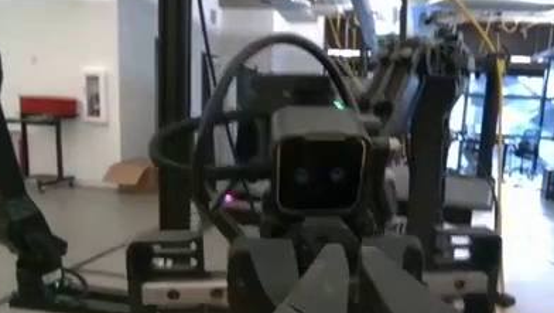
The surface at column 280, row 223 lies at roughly 23.0 centimetres from the camera.
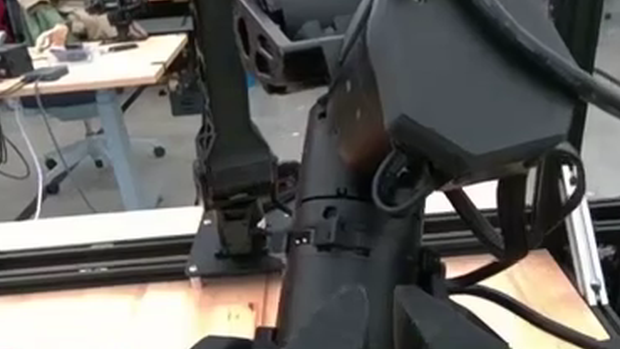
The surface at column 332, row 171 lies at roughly 21.3 centimetres from the camera.
